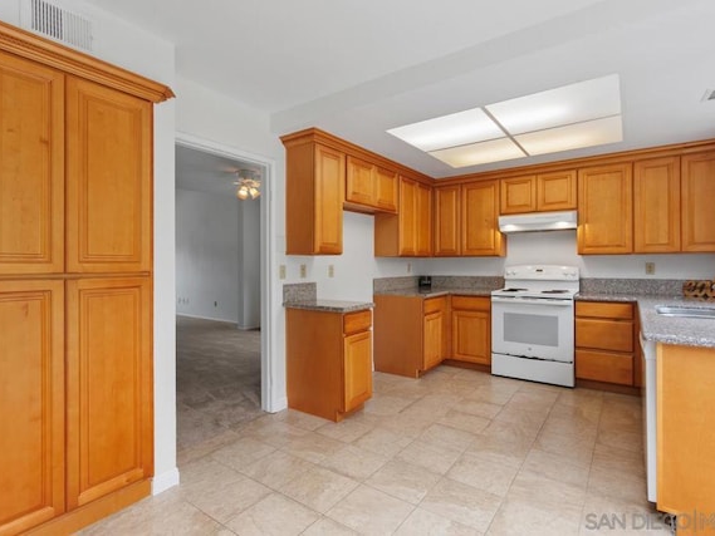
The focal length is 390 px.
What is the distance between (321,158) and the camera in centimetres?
317

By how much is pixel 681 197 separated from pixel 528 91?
7.62ft

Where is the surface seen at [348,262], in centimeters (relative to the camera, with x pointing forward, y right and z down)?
(405, -10, -5)

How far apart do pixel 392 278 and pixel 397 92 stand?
2.64m

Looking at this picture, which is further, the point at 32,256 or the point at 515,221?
the point at 515,221

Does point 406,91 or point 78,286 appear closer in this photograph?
point 78,286

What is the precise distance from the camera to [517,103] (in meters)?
2.69

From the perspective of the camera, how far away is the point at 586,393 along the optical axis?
3691 millimetres

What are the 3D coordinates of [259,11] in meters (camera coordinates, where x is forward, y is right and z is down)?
(1.89, -0.48, -1.25)

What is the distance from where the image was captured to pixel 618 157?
12.5 feet

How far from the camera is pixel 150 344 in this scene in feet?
6.58

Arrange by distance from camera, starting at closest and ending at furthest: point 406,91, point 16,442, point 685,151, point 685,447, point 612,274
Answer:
point 16,442 → point 685,447 → point 406,91 → point 685,151 → point 612,274

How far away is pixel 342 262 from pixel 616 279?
286 cm

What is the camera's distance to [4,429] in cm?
151

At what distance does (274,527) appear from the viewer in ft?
5.86

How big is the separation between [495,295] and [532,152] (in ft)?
4.83

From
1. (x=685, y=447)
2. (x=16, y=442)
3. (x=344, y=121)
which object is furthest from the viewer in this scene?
(x=344, y=121)

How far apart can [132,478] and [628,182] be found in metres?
4.57

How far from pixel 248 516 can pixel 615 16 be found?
9.35 feet

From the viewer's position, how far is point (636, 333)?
354 centimetres

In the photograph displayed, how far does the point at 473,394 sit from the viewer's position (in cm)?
363

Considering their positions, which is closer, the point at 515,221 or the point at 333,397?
the point at 333,397

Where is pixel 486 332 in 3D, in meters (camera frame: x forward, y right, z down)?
(4.29, 1.40, 0.70)
